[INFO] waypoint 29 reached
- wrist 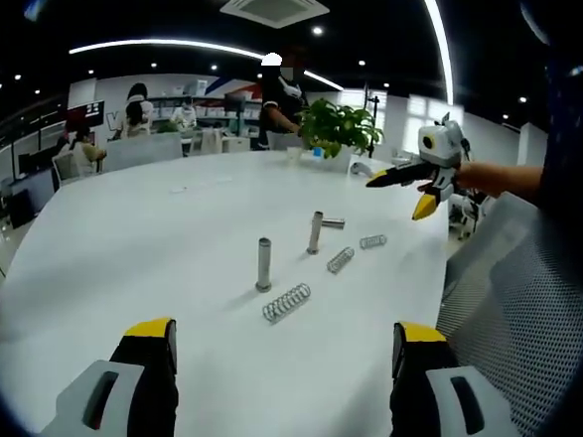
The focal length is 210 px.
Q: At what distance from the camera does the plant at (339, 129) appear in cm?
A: 79.9cm
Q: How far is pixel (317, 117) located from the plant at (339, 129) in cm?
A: 10.5cm
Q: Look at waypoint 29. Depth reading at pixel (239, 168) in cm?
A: 79.9cm
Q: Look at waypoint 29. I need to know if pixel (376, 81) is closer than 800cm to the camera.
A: yes
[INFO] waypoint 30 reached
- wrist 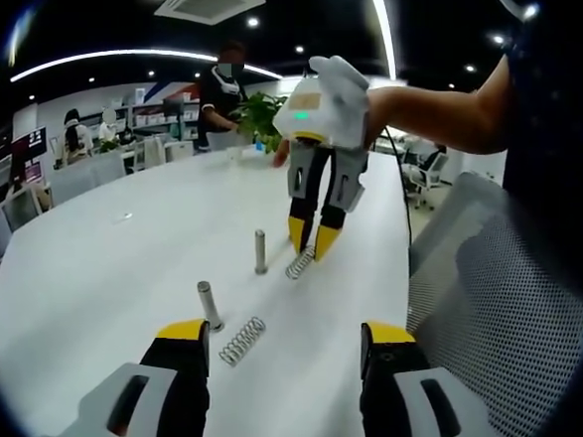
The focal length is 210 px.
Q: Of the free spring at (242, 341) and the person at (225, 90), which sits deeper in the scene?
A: the person
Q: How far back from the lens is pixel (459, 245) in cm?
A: 21.8cm
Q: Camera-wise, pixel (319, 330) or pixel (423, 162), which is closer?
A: pixel (319, 330)
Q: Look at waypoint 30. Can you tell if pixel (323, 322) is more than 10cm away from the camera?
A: yes
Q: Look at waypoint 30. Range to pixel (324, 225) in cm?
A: 21.7cm
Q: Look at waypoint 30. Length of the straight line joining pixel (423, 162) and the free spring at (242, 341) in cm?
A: 346.5cm
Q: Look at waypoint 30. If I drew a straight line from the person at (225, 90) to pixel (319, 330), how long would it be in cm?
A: 149.8cm
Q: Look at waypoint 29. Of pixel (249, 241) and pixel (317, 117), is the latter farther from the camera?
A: yes
